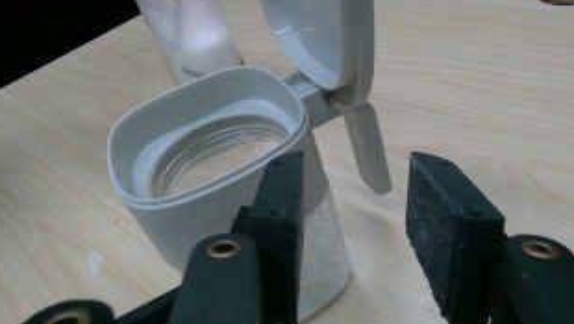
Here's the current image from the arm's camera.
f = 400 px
[INFO] viewer distance to point (71, 108): 44.6cm
[INFO] camera-to-point (304, 276) distance: 17.9cm
[INFO] true distance point (486, 139) to point (210, 137): 18.0cm
[INFO] point (87, 239) depth estimate: 28.4cm
